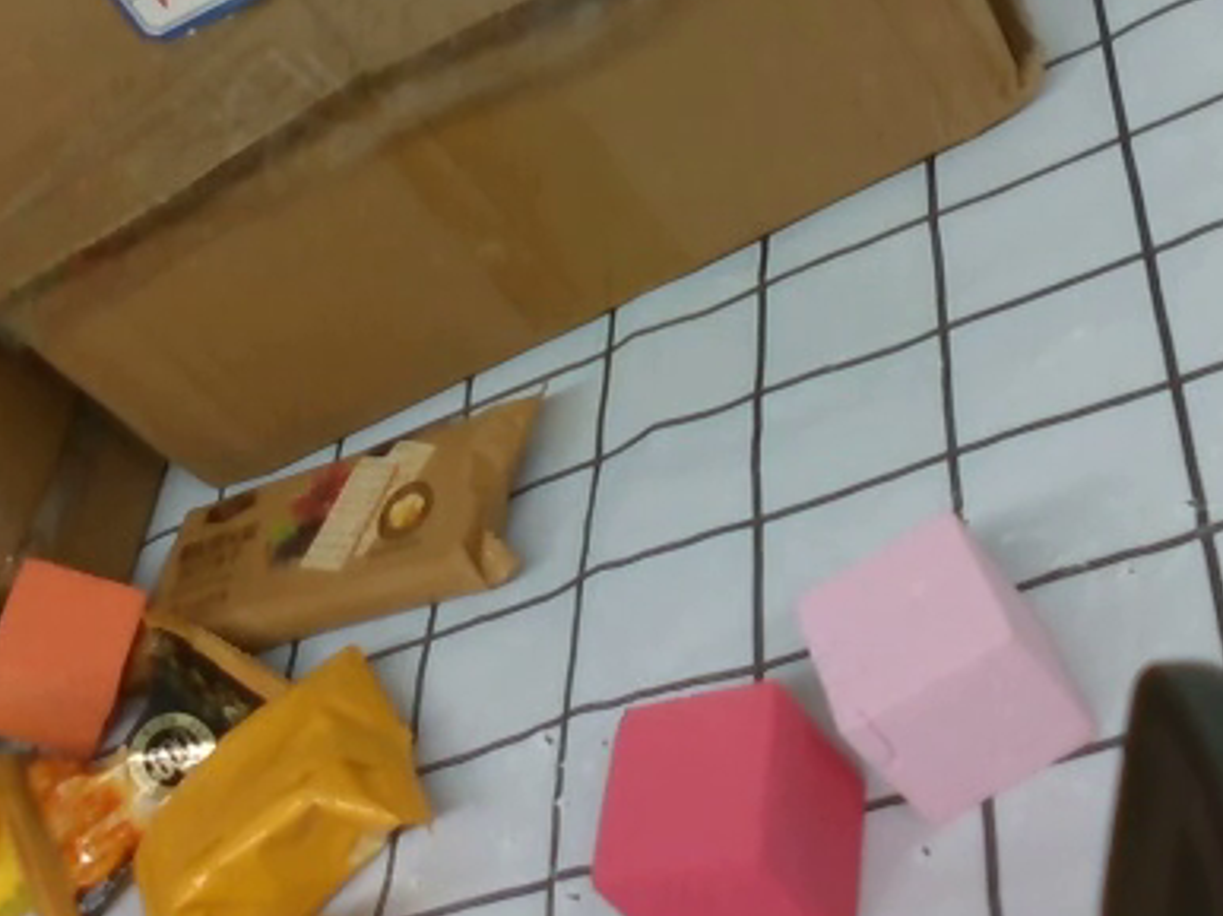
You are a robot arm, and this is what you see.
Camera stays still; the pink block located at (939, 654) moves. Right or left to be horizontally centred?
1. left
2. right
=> 1. left
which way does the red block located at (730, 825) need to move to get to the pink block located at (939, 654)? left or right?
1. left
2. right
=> 2. right
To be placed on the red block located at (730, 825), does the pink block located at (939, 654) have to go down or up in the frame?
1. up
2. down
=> 2. down
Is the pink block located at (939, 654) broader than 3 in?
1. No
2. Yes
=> 1. No
